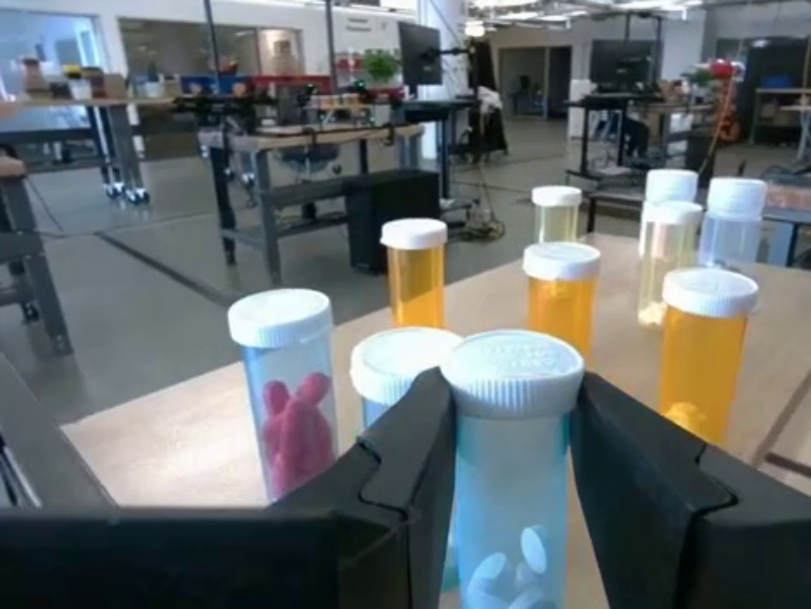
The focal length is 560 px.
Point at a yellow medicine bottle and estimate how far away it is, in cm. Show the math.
Location: (711, 296)
Endpoints: (662, 344), (738, 361)
Span in the image = √((738 − 662)² + (361 − 344)²) = 78 px
Physical span ≈ 2.4 cm
Depth = focal length × physical span / span in the image = 560 × 2.4 / 78 = 17.2 cm
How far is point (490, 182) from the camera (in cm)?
522.8
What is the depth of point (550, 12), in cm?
570.8
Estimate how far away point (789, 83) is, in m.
5.606
